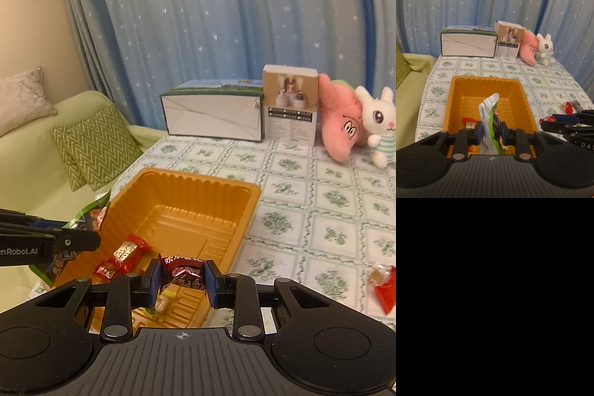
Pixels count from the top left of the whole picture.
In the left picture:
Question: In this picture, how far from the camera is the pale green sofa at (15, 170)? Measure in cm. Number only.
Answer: 91.3

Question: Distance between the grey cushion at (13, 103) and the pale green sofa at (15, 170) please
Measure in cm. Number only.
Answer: 38.2

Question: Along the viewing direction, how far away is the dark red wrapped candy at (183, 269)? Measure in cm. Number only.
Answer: 13.4

